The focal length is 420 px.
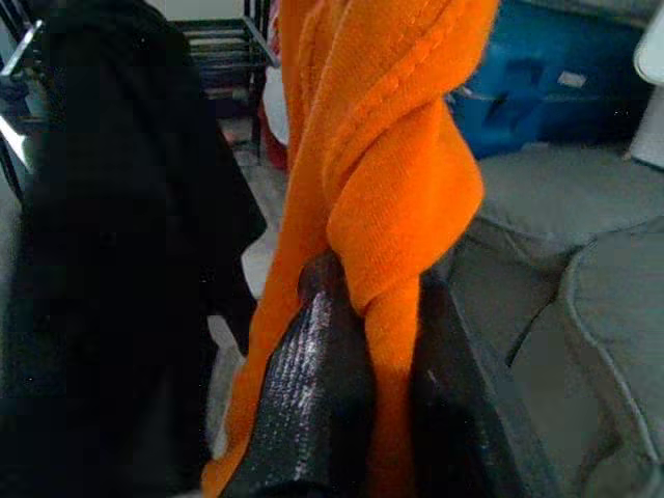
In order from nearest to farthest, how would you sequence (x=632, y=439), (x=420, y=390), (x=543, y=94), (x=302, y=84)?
(x=420, y=390)
(x=302, y=84)
(x=632, y=439)
(x=543, y=94)

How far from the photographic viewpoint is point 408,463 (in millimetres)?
64

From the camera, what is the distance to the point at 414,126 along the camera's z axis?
6.4 cm

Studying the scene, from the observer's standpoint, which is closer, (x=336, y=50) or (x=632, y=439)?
(x=336, y=50)

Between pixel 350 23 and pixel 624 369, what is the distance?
0.447m

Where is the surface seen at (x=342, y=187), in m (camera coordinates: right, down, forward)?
(0.002, -0.009, 0.070)

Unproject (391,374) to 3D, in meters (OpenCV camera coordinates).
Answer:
(0.009, 0.020, 0.063)

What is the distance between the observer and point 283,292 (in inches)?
4.26

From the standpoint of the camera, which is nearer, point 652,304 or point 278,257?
point 278,257

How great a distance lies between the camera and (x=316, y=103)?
0.074 meters

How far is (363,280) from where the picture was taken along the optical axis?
6.5 centimetres

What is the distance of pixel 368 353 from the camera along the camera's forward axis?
63 mm

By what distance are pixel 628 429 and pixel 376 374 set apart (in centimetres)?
44.6

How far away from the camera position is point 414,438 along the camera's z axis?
0.205 feet

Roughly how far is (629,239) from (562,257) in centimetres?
6.6

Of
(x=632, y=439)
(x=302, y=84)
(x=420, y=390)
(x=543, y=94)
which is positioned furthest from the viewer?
(x=543, y=94)

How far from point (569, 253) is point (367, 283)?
475mm

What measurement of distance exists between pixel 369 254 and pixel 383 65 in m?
0.028

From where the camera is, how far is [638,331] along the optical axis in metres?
0.383

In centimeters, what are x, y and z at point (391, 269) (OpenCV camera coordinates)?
(0.9, 0.4, 6.4)

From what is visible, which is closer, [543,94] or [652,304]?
[652,304]

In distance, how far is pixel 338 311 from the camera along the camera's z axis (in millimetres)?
63

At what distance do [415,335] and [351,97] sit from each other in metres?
0.038
